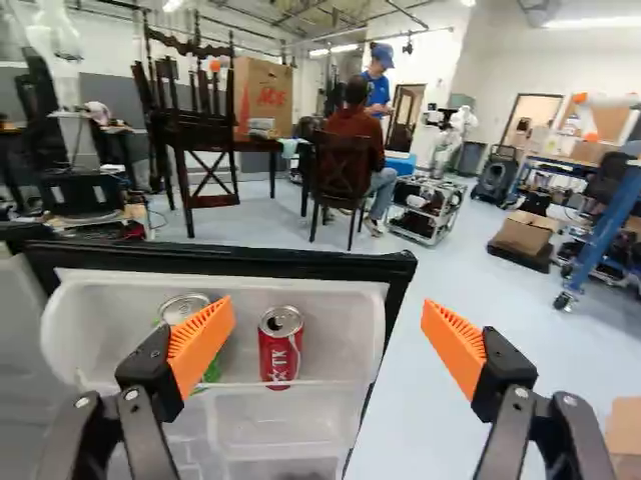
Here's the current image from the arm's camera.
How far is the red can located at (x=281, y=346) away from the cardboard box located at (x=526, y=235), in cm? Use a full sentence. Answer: The distance separating the red can located at (x=281, y=346) and the cardboard box located at (x=526, y=235) is roughly 274 centimeters.
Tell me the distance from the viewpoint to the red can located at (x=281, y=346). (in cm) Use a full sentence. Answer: The range from the camera to the red can located at (x=281, y=346) is 28 centimeters.
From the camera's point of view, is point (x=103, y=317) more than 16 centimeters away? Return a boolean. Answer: True
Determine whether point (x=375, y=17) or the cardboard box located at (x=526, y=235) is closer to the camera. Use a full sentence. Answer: Of point (x=375, y=17) and the cardboard box located at (x=526, y=235), the lower depth value goes to the cardboard box located at (x=526, y=235).
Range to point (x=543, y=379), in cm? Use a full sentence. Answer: In camera coordinates, point (x=543, y=379) has a depth of 112 centimeters.
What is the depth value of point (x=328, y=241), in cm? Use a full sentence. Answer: The estimated depth of point (x=328, y=241) from the camera is 217 centimeters.
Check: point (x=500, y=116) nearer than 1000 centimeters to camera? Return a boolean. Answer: True
